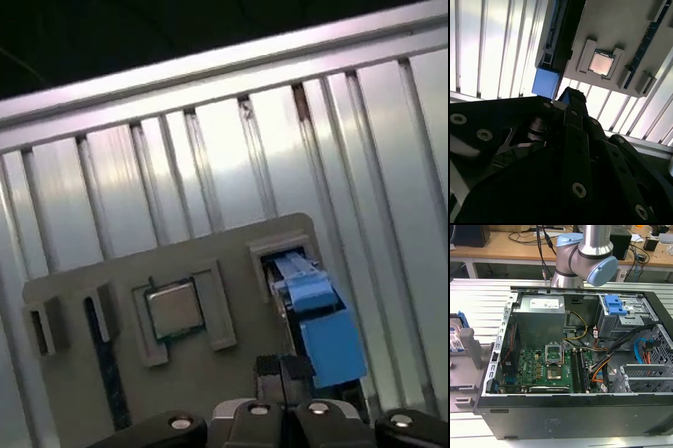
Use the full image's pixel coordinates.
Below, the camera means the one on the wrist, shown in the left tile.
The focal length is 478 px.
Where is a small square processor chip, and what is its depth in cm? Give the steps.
Pixel: (176, 309)
Edges: (168, 286), (181, 334)
Size in the image = √((181 − 168)² + (334 − 286)²) = 50 px
Actual size ≈ 3.4 cm
Depth = focal length × actual size ÷ size in the image = 478 × 3.4 ÷ 50 = 32.5 cm
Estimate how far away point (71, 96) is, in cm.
33.8
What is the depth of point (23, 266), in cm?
33.7
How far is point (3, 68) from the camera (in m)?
1.149
